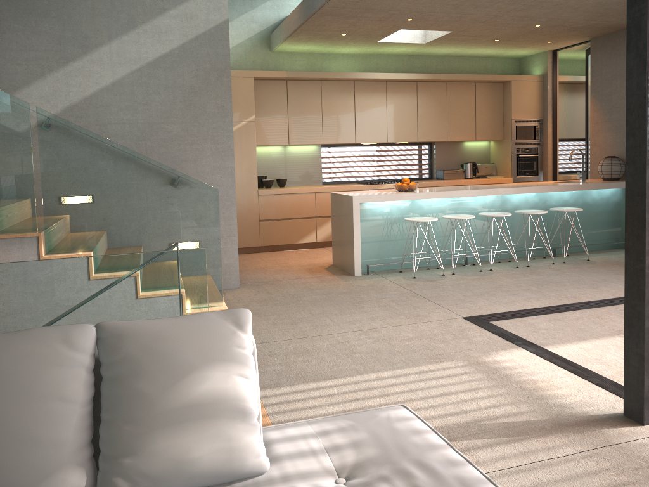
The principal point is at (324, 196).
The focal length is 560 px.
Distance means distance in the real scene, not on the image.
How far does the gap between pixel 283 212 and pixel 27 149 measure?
437cm

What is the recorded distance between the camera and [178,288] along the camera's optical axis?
231 cm

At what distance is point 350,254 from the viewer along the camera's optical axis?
249 inches

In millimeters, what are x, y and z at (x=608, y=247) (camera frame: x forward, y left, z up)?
(7467, -3781, -682)

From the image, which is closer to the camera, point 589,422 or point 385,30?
point 589,422

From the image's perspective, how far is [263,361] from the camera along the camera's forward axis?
3.71m

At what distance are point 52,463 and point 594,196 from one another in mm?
7271

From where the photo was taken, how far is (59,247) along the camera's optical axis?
4.11 meters

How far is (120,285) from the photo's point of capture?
224cm

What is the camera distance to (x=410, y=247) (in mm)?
6607

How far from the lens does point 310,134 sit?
27.4ft

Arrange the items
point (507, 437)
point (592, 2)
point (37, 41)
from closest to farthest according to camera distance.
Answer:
point (507, 437) < point (37, 41) < point (592, 2)

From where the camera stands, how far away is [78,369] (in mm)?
1600

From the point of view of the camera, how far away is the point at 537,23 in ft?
23.4

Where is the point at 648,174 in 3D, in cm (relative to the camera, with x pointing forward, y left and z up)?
(262, -152, 10)

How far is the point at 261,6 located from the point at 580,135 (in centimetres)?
588

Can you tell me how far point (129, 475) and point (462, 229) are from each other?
5.71m

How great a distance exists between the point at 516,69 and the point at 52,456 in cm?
967

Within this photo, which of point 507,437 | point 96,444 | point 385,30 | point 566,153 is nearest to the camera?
point 96,444

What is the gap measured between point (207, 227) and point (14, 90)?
7.84 feet

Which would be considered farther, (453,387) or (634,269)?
(453,387)

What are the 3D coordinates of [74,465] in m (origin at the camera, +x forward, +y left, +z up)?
(1.54, 0.69, -0.74)
